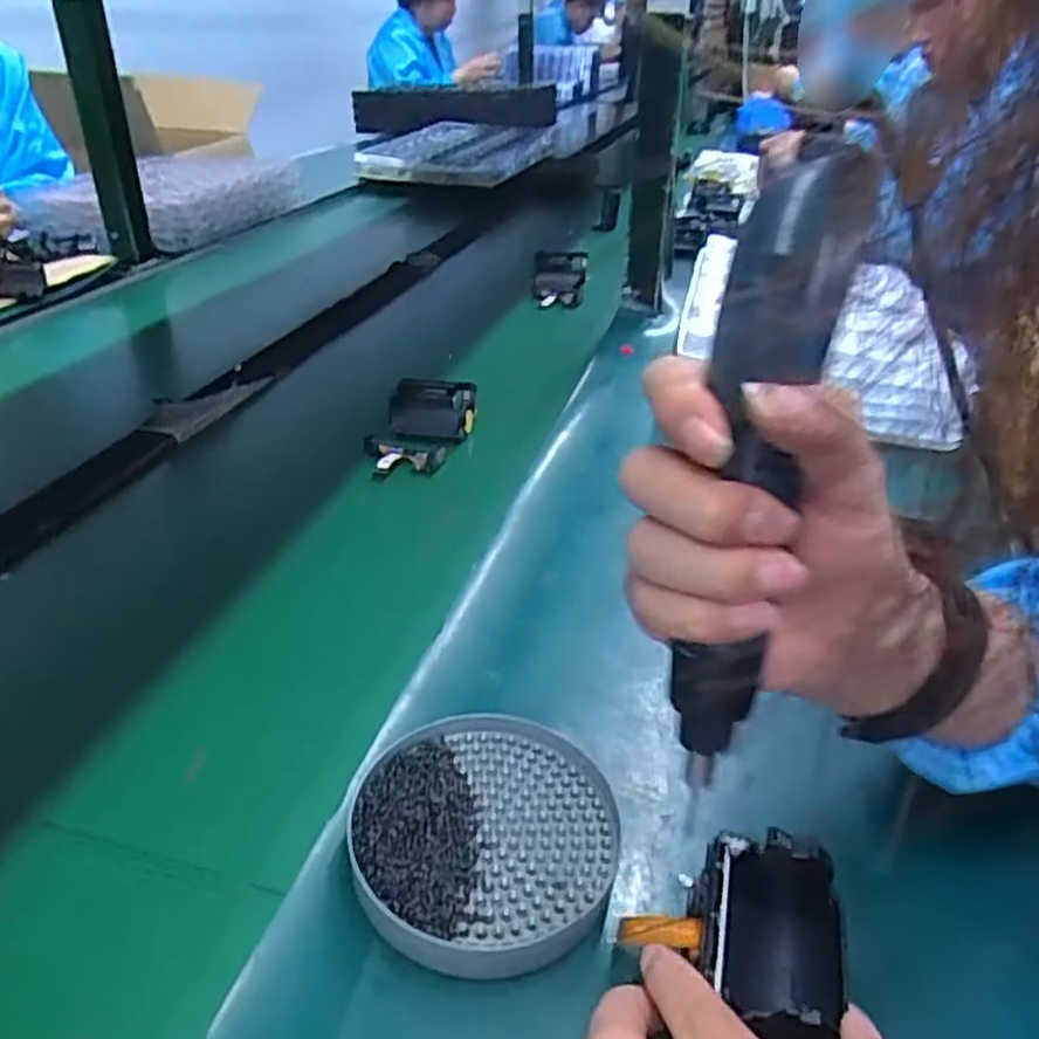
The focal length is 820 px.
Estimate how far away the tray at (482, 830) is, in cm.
35.6
